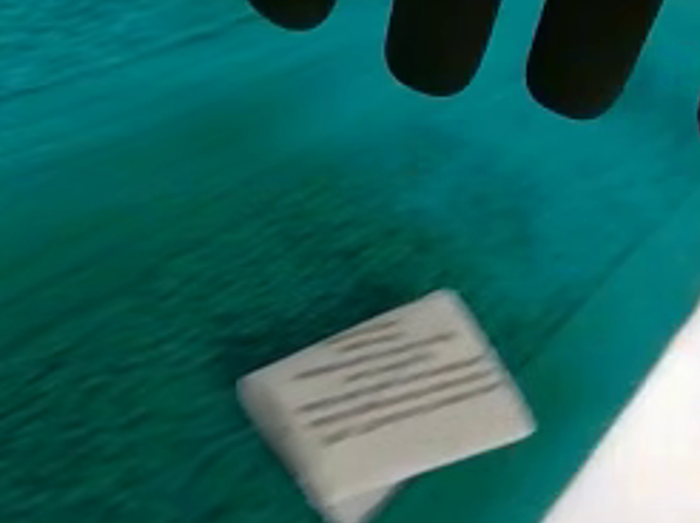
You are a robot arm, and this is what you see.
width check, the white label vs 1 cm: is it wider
Yes.
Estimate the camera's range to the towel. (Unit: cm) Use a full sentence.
The photo places the towel at a depth of 16.2 cm.
